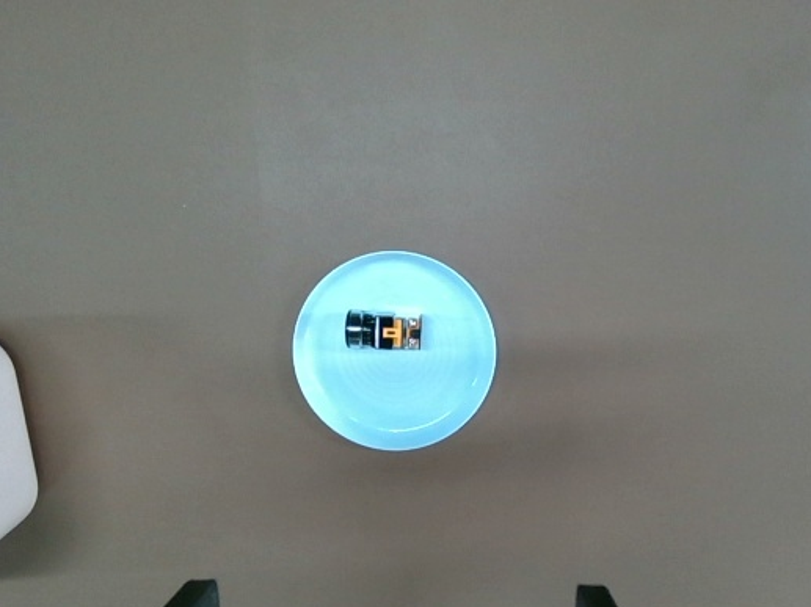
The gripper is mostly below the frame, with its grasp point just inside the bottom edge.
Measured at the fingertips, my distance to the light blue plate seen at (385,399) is 0.418 m.
